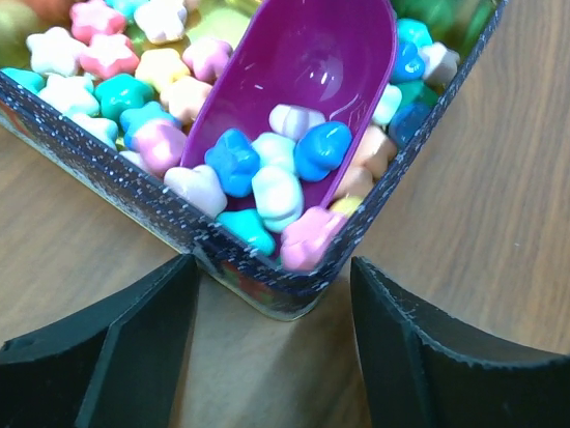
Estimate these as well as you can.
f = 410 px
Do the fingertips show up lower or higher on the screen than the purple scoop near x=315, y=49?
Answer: Lower
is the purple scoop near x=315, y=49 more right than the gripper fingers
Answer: Yep
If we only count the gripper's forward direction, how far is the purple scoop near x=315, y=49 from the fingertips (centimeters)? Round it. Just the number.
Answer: 8
